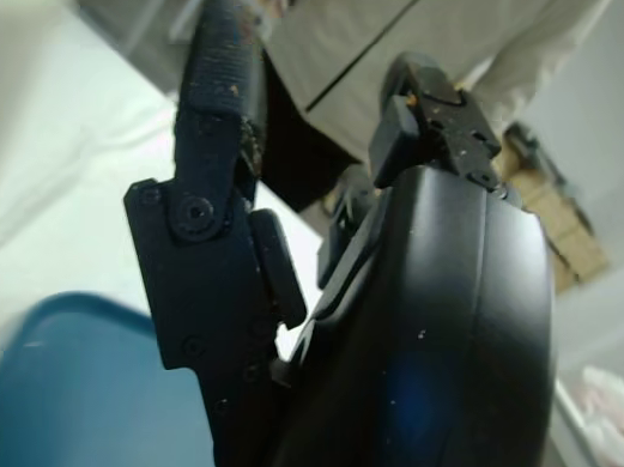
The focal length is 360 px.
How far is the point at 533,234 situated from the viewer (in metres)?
0.081

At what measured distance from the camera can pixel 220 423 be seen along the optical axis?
6.9cm

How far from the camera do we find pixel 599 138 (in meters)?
2.864

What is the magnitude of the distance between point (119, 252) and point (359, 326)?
25.0cm

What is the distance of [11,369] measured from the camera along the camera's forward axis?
15.7 centimetres

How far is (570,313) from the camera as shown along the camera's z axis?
10.995 feet

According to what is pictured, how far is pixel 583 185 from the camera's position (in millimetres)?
3015

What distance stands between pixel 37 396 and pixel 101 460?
0.043 meters

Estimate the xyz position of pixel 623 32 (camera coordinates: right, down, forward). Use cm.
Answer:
(215.2, -138.7, 255.7)

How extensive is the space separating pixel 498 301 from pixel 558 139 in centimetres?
352.6

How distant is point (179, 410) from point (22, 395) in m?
0.083

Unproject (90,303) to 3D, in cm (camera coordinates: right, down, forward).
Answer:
(-13.1, 4.1, 20.5)

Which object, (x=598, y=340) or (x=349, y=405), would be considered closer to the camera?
(x=349, y=405)

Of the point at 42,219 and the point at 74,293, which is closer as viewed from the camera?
the point at 74,293

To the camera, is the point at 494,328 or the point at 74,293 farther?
the point at 74,293

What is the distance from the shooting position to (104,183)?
29.8 cm

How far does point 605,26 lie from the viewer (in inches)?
101.08

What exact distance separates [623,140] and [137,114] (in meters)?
3.574

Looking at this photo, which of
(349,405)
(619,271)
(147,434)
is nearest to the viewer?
(349,405)

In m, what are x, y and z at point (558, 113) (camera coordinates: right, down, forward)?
(1.891, -0.921, 2.862)

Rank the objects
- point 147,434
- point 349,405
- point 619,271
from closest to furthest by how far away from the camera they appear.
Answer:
point 349,405 → point 147,434 → point 619,271

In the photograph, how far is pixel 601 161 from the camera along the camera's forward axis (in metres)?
2.921

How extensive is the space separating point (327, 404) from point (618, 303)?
406.7 cm
